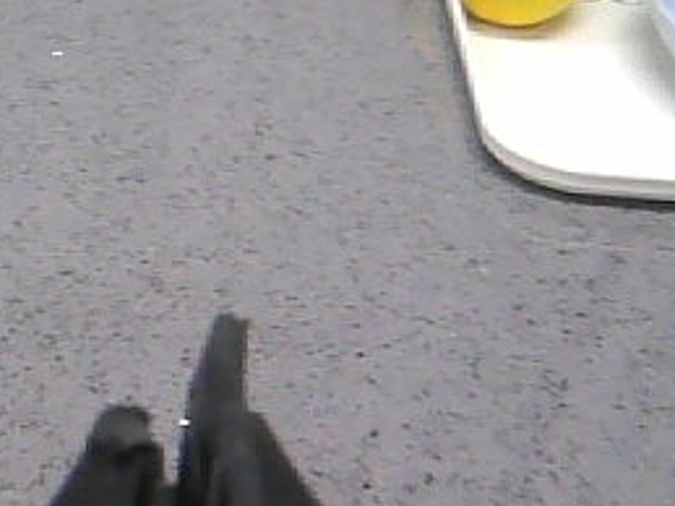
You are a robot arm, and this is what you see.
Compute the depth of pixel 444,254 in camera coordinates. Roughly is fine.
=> 17 in
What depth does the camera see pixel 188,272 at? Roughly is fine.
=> 16 in
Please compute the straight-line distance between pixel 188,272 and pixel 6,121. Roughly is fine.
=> 4 in
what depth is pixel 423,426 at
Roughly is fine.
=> 14 in
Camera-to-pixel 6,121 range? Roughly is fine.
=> 18 in
